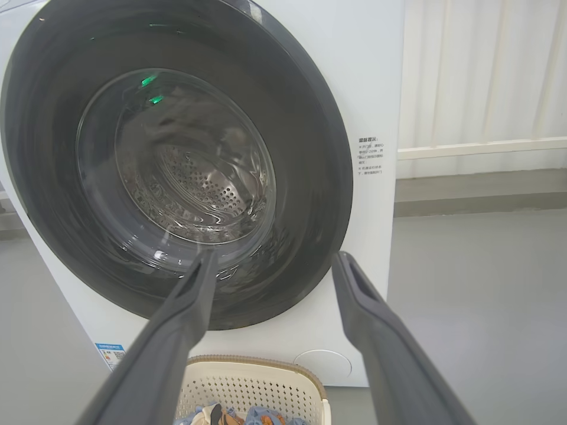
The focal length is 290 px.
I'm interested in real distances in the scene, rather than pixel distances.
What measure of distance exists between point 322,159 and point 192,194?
221 millimetres

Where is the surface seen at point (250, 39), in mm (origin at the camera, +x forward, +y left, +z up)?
(280, 32, 170)

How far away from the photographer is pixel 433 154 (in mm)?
1138

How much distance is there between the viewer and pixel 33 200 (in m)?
0.384

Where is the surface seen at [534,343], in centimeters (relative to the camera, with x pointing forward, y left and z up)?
(61.8, -52.6, -27.5)

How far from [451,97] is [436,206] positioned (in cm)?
41.2

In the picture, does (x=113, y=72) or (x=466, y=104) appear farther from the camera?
(x=466, y=104)

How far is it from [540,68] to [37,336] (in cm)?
184.5

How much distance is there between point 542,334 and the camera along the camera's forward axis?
63.7 cm

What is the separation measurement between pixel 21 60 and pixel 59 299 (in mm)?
881

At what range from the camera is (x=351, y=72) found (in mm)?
316

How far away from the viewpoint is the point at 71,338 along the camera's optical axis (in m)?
0.751

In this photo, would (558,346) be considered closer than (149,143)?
No

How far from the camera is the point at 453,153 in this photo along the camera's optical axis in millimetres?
1130

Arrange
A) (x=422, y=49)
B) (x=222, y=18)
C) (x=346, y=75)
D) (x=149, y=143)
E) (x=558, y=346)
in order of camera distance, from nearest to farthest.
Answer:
(x=222, y=18)
(x=346, y=75)
(x=149, y=143)
(x=558, y=346)
(x=422, y=49)

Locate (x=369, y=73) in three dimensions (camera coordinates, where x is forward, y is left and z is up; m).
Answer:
(0.315, -0.092, 0.149)

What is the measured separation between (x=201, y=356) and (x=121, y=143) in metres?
0.380

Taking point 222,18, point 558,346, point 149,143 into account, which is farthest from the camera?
point 558,346

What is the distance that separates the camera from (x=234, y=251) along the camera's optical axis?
458 millimetres

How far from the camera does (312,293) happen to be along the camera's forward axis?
1.483ft

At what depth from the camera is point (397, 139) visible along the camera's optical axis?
34.5 cm

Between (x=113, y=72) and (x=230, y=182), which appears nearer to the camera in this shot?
(x=113, y=72)

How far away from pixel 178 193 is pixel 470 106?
1.147 meters
